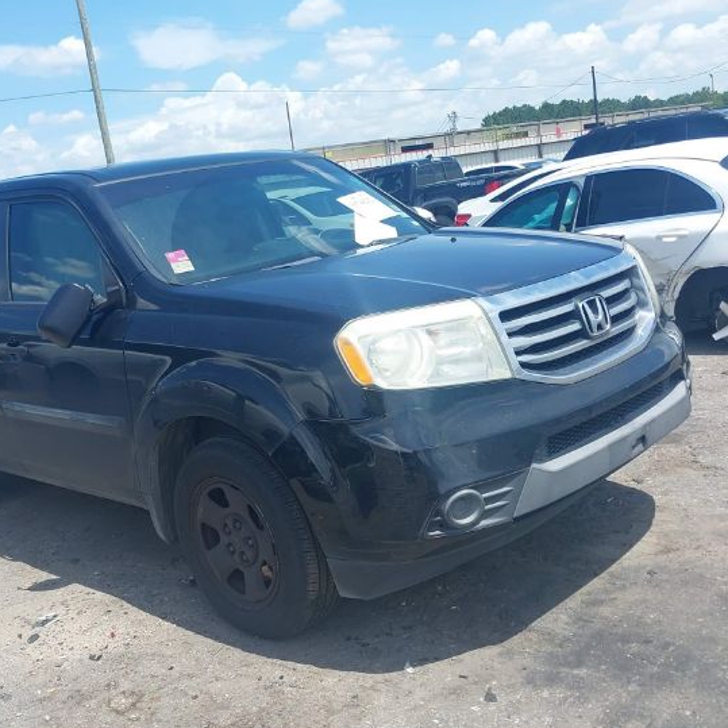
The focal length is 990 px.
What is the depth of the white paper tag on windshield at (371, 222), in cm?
497.3
